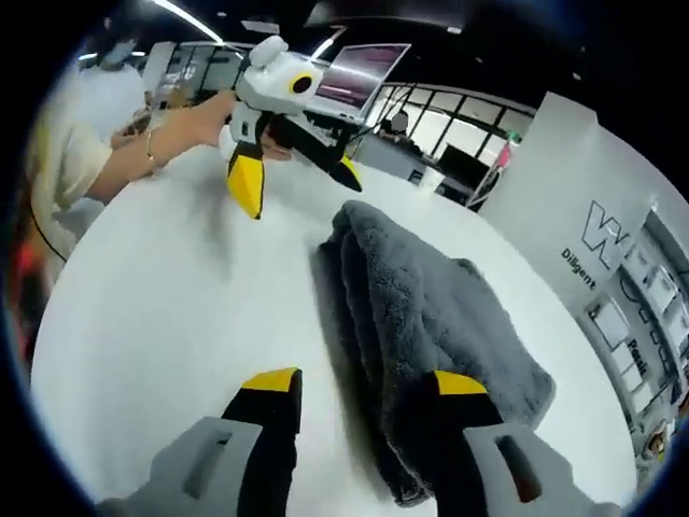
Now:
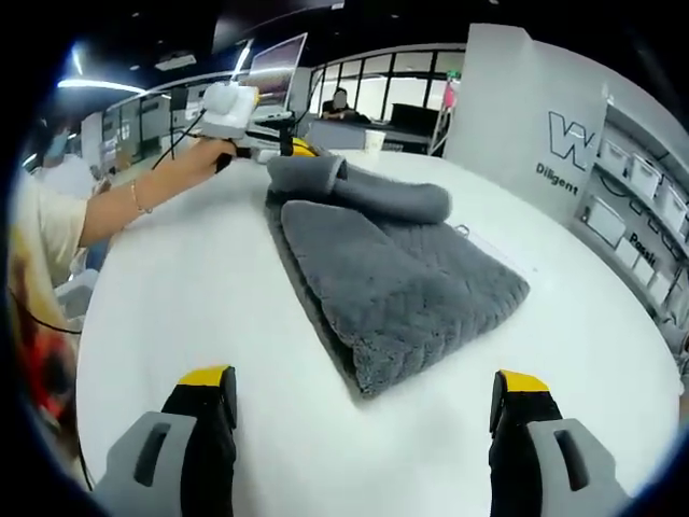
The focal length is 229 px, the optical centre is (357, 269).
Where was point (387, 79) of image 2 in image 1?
[449, 118]
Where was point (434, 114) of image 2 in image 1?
[484, 169]
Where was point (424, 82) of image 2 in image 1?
[484, 133]
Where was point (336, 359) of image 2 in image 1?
[371, 450]
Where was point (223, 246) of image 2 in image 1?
[255, 250]
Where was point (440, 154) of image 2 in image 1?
[477, 209]
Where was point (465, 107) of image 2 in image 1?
[516, 172]
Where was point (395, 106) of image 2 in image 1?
[449, 147]
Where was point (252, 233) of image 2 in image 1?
[293, 246]
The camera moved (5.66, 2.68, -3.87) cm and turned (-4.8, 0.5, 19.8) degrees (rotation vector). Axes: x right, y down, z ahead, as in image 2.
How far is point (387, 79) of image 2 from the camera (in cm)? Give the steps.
Same point in image 1: (449, 118)
Lens distortion: too large to triangulate
Estimated depth ~ 326.3 cm
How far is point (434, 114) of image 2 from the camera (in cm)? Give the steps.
Same point in image 1: (484, 169)
Lens distortion: too large to triangulate
Estimated depth ~ 259.9 cm
